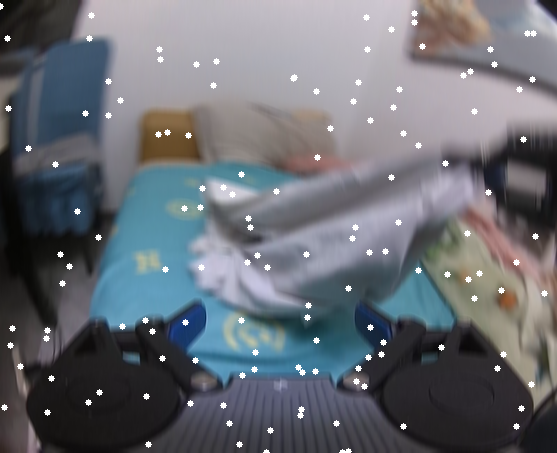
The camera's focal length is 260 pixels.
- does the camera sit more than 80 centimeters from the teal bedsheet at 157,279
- Nope
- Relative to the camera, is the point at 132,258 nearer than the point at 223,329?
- Nope
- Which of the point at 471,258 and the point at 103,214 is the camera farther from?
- The point at 103,214
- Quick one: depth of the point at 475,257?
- 50 centimeters
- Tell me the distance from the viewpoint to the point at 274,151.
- 103 centimeters
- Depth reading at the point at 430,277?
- 58 centimeters
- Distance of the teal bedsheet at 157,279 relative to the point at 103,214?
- 102 centimeters
